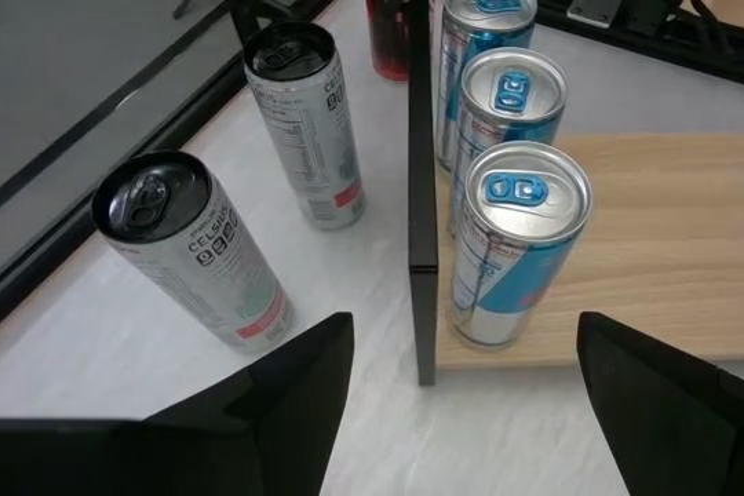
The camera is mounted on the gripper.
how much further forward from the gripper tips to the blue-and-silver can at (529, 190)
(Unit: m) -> 0.084 m.
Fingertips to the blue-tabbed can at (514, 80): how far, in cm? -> 15.2 cm.
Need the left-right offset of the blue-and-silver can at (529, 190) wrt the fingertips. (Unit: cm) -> 3.4 cm to the right.
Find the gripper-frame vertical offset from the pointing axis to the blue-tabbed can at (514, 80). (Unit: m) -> 0.060 m up.
